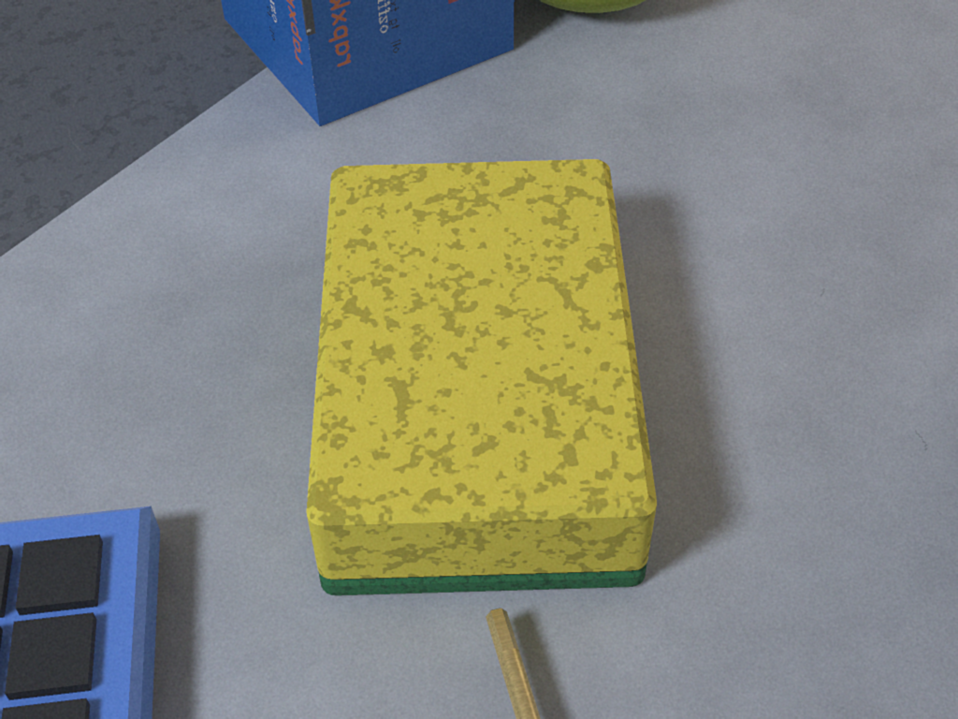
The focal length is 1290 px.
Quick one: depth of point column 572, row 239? 313 millimetres
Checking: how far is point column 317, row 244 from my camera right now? 357 millimetres
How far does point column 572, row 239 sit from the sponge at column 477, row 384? 51 millimetres
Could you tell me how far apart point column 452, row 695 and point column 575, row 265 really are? 104 millimetres
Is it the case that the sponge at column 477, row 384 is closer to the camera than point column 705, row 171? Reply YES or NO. YES
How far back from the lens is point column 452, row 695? 269 millimetres
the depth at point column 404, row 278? 305 millimetres
